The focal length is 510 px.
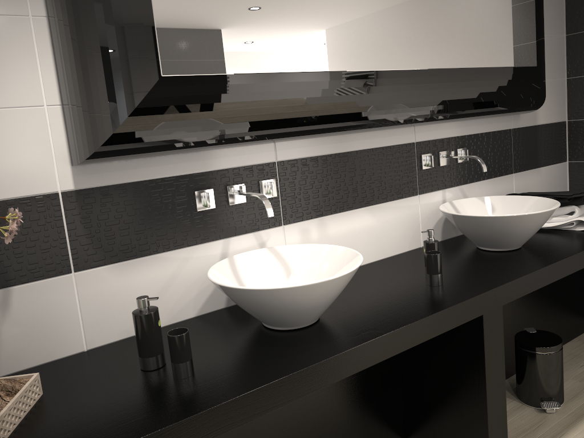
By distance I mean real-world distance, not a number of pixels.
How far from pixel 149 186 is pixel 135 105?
1.25 feet

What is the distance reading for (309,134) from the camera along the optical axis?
6.84 ft

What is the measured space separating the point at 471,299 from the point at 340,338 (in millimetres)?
570

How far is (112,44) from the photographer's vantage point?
1516mm

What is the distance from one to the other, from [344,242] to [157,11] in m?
1.32

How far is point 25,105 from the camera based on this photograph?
160cm

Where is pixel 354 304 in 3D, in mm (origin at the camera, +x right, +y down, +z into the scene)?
(240, 392, 1945)

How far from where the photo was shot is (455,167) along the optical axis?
2809 mm

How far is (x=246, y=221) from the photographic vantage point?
2080 mm

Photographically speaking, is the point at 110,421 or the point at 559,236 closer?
the point at 110,421

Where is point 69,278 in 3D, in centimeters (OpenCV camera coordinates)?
(-75, 26, 171)

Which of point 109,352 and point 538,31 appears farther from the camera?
point 538,31

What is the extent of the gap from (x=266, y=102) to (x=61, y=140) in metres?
0.70

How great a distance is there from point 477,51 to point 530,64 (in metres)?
0.45

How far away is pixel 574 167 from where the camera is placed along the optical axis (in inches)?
136

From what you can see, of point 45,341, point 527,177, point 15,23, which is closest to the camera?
point 15,23

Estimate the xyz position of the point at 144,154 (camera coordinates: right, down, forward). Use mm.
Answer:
(-500, -163, 1714)

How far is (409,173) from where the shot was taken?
261cm

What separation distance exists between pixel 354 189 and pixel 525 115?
146cm

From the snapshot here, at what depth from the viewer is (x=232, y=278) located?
6.26 feet

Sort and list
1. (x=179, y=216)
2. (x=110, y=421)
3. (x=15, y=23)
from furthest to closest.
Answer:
(x=179, y=216) → (x=15, y=23) → (x=110, y=421)

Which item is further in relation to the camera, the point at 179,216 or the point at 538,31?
the point at 538,31

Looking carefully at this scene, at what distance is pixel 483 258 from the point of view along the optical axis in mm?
2383
